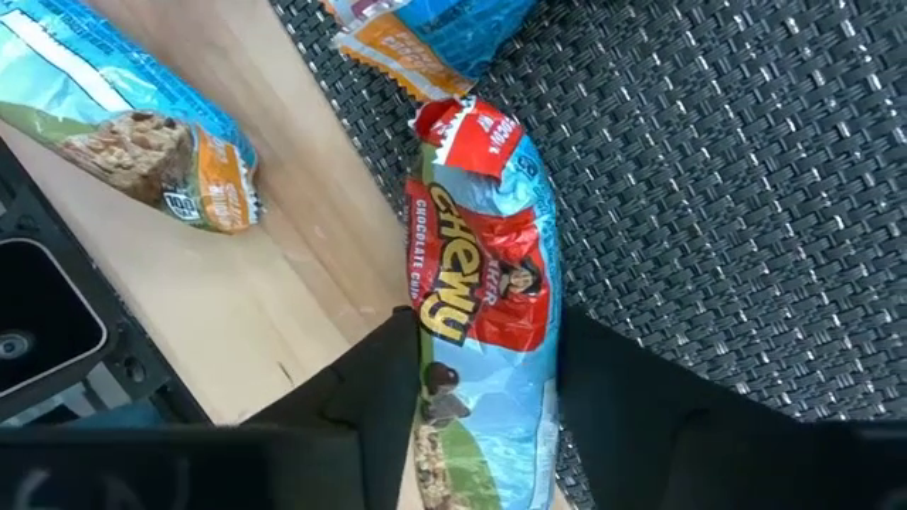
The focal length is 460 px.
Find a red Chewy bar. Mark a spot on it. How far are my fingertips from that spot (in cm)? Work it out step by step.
Where the fingertips would meet: at (496, 333), depth: about 10.9 cm
Red Chewy bar: at (478, 303), depth: about 8.7 cm
Forward = object depth - fingertip depth = 8.7 - 10.9 = -2.2 cm
Right of the fingertips: about -0.6 cm
Down from the fingertips: about -0.9 cm
Distance = sqrt(forward^2 + right^2 + down^2) = sqrt((-2.2)^2 + (-0.6)^2 + (-0.9)^2) = 2.5 cm
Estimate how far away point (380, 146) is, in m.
0.112
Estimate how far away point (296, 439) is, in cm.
3.9
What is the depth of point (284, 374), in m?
0.143
